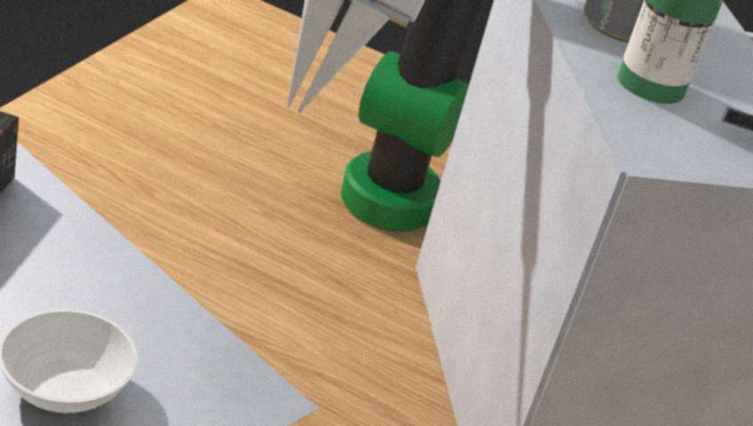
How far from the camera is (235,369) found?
1.133 metres

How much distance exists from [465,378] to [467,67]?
2048 millimetres

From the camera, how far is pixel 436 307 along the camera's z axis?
122.7 centimetres

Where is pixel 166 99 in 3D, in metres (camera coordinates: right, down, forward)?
(-0.231, -0.125, 1.457)

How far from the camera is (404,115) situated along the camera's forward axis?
128.2 centimetres

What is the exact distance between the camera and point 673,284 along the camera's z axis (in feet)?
2.997

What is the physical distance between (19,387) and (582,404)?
1.396 feet

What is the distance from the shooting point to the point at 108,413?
1061 mm

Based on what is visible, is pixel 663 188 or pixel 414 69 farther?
pixel 414 69

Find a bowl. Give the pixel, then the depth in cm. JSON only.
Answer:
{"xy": [67, 359], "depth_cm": 109.3}

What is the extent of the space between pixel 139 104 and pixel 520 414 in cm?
63.7

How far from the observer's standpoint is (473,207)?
1.145 m

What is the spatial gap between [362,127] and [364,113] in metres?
0.196

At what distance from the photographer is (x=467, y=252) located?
1.151 metres

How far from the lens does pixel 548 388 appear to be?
0.958m

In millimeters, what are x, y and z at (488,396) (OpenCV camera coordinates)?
(90, 147, 1064)

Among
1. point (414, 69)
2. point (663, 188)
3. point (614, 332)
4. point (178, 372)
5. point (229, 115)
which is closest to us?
point (663, 188)

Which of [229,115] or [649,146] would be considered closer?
[649,146]
